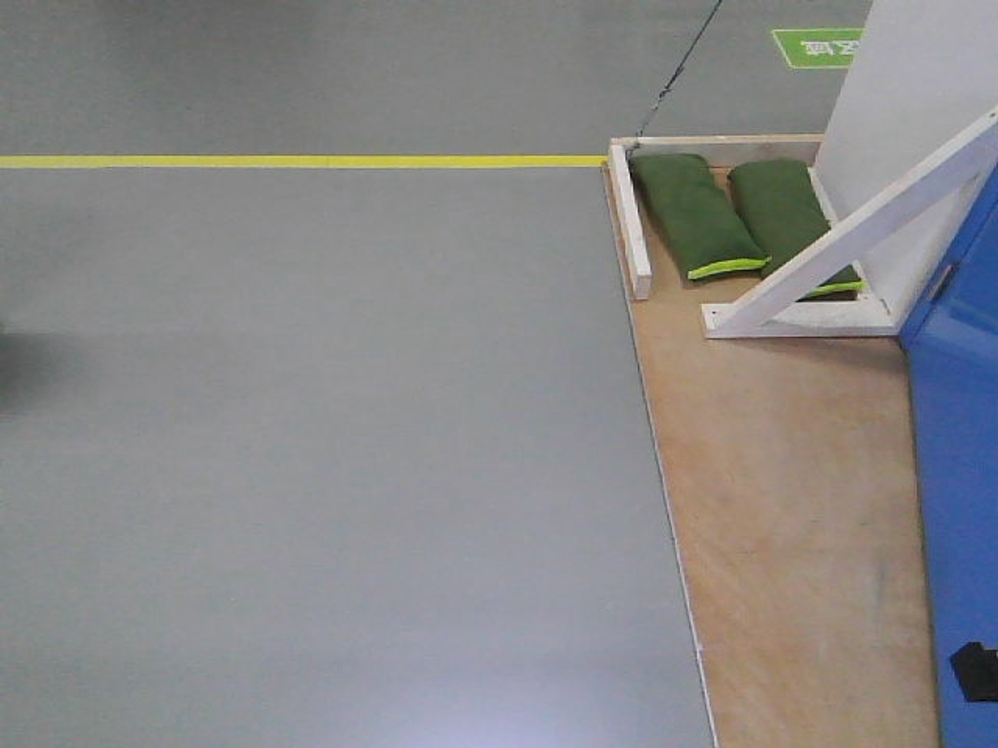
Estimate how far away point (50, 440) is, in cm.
158.7
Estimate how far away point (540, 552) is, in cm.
140.0
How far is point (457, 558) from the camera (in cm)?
139.4
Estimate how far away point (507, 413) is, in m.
1.594
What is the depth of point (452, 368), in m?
1.686
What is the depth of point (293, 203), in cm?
208.8
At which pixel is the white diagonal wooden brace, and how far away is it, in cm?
(797, 276), 158.0 cm
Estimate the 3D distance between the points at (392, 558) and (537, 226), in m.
0.982
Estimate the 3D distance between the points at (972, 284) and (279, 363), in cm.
137.6
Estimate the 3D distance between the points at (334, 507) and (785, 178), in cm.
137.8
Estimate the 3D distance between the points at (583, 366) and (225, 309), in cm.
86.0
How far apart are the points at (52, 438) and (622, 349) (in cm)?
122.1
